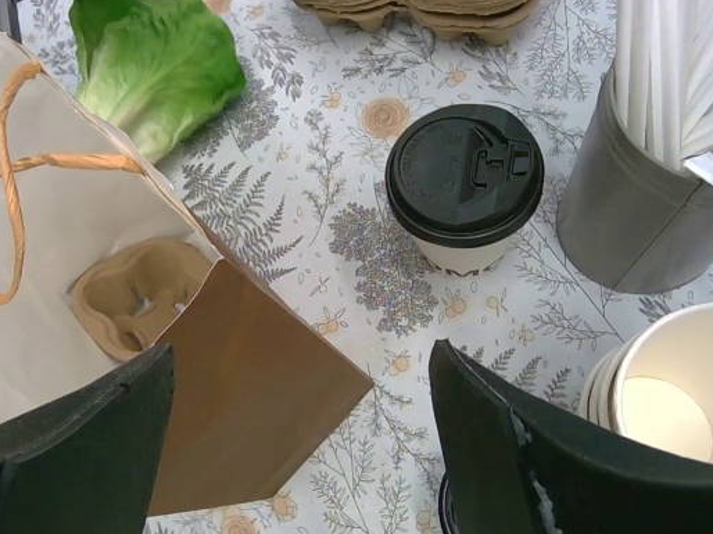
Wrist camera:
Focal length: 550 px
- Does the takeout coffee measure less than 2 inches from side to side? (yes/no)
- No.
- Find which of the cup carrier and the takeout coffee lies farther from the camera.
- The cup carrier.
